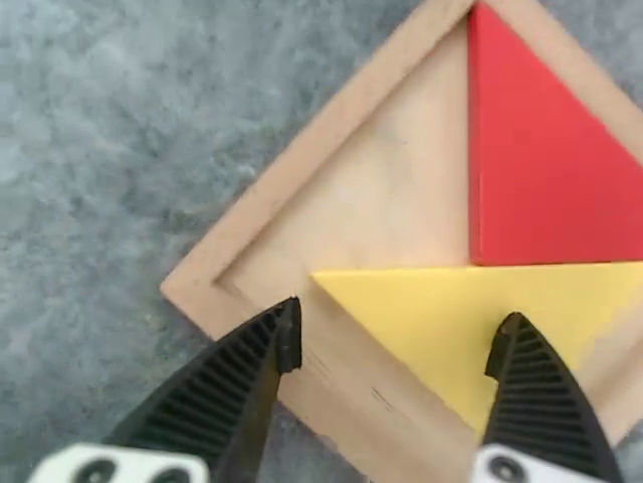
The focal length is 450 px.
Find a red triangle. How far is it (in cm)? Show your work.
Position in the image: (543, 171)
Edges: (469, 134), (611, 134)
Apparent size = 611 - 469 = 142 px
True size ~ 3.9 cm
Depth = focal length * true size / apparent size = 450 * 3.9 / 142 = 12.4 cm
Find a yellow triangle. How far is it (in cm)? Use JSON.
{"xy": [442, 322], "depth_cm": 12.8}
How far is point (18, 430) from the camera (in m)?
0.128
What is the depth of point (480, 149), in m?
0.125
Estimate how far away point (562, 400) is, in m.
0.090
